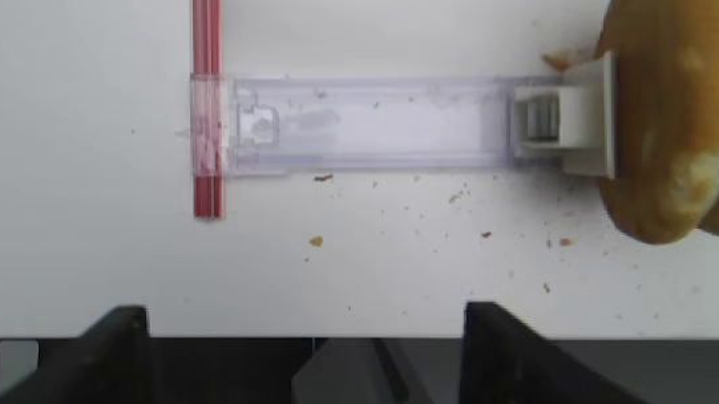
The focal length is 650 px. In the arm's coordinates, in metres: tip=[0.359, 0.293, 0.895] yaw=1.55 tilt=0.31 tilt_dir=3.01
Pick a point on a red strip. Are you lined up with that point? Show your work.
Red strip: at (211, 8)
Going straight down, the gripper lands at: (291, 250)
Gap right in the image ~ -0.029 m
Gap up in the image ~ 0.092 m
Image right, in the arm's axes = (cos(yaw), sin(yaw)) = (cos(1.55), sin(1.55)) = (0.021, 1.000)
Image up, in the arm's axes = (-sin(yaw), cos(yaw)) = (-1.000, 0.021)
Move = gap right * image right + gap up * image up = -0.029 * (0.021, 1.000) + 0.092 * (-1.000, 0.021) = (-0.093, -0.027) m
New position = tip + move = (0.359, 0.293) + (-0.093, -0.027) = (0.266, 0.266) m
Length of the move = sqrt((-0.093)**2 + (-0.027)**2) = 0.097 m
Lined up (within 0.02 m)? 0.097 >= 0.02, so no
